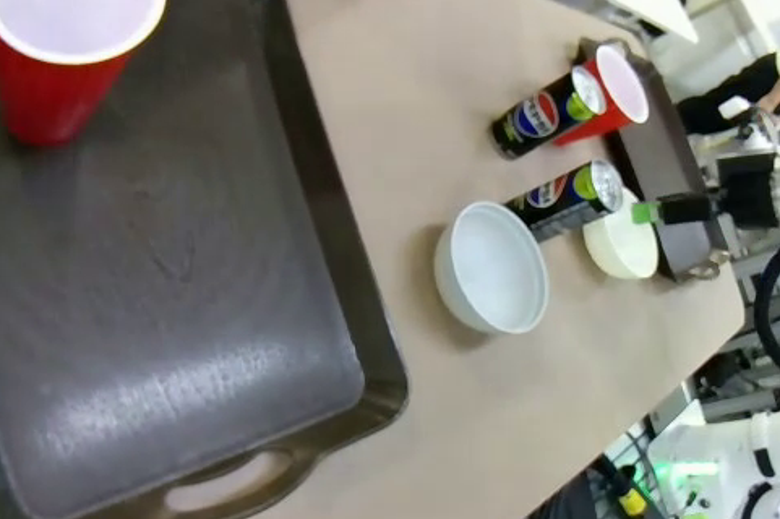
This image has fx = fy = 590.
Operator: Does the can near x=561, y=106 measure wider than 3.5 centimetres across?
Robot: yes
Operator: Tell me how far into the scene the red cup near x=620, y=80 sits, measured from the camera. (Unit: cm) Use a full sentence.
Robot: The red cup near x=620, y=80 sits 62.3 centimetres from the camera.
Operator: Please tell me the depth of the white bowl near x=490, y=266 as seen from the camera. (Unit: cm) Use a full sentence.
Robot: Relative to the camera, the white bowl near x=490, y=266 sits at a depth of 53.0 centimetres.
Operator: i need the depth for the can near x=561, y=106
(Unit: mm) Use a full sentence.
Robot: The z-distance from the camera to the can near x=561, y=106 is 546 millimetres.
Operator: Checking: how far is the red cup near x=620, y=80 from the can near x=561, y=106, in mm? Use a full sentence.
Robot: The distance of the red cup near x=620, y=80 from the can near x=561, y=106 is about 130 millimetres.
